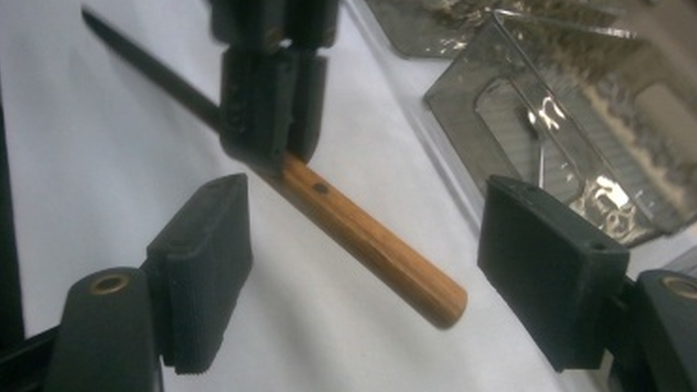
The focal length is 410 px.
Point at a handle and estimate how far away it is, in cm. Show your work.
Position in the image: (423, 286)
Opposite edges: (283, 174), (459, 315)
Apparent size = √((459 − 283)² + (315 − 174)²) = 226 px
Physical size ≈ 7.4 cm
Depth = focal length × physical size / apparent size = 410 × 7.4 / 226 = 13.4 cm
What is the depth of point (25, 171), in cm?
15.4
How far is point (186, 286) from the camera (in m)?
0.067
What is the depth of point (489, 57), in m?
0.248
